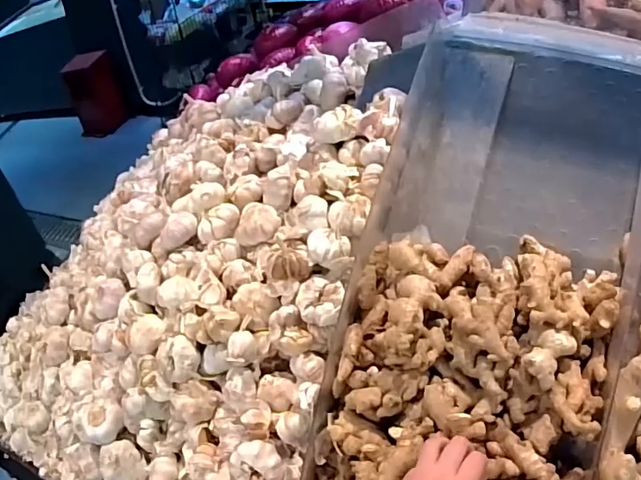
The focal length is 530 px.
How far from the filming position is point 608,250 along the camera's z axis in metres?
0.563

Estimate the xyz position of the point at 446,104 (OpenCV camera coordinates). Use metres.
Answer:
(0.157, -0.183, 0.678)

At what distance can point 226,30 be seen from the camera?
3283mm

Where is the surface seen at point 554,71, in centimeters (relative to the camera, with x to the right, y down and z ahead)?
(29.3, -23.9, 64.1)

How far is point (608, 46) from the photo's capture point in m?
0.650

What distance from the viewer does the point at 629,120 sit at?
0.589 meters

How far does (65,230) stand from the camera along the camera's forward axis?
277.3cm

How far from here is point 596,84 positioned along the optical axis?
0.615m

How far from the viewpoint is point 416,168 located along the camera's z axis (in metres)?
0.663

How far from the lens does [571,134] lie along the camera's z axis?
61.7 cm

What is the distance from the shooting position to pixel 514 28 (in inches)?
27.94
